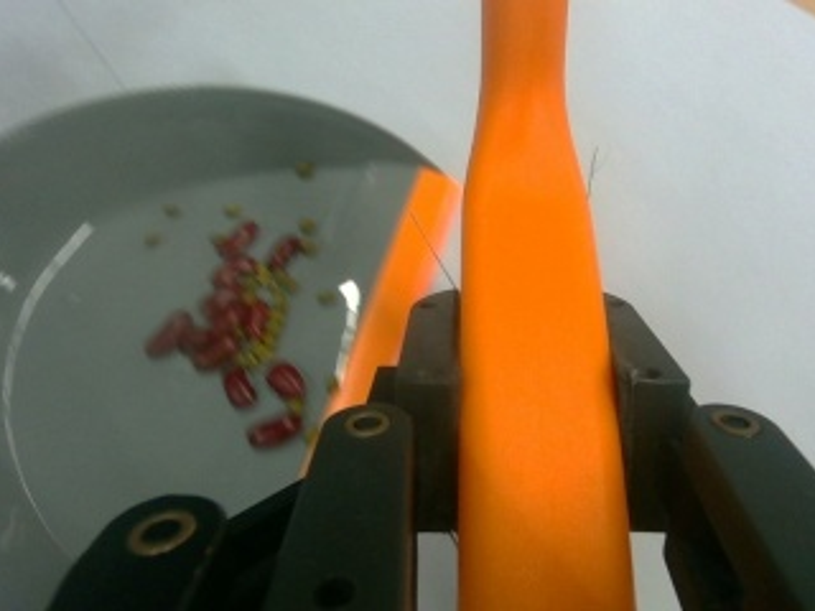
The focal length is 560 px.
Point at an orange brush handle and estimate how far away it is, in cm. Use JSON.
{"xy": [541, 510], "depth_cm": 7.1}
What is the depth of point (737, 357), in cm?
18.9
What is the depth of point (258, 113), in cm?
21.8
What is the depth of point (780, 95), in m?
0.253
